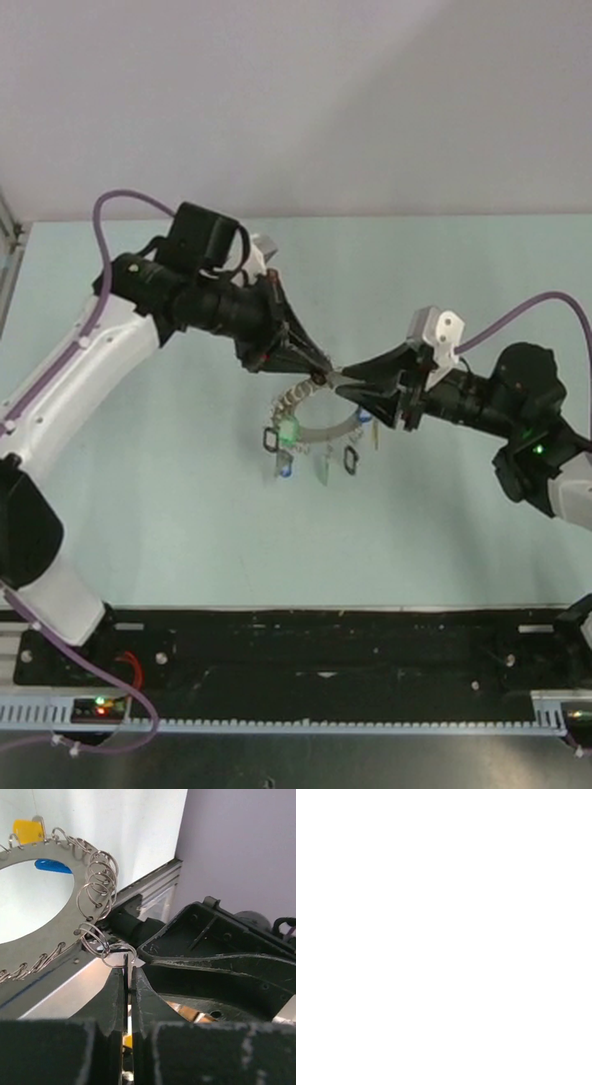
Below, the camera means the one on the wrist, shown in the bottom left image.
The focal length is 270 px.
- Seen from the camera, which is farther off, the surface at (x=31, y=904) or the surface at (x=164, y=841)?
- the surface at (x=164, y=841)
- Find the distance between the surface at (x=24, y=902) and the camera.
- 38.0 cm
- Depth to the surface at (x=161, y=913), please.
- 86.1 cm
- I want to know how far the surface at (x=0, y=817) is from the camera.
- 29.4 cm
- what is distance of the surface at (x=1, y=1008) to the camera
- 43.5 cm
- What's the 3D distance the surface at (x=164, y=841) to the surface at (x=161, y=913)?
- 25.8 cm
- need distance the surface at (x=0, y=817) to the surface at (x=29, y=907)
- 13.5 cm
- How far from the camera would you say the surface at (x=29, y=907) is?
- 39.1 cm
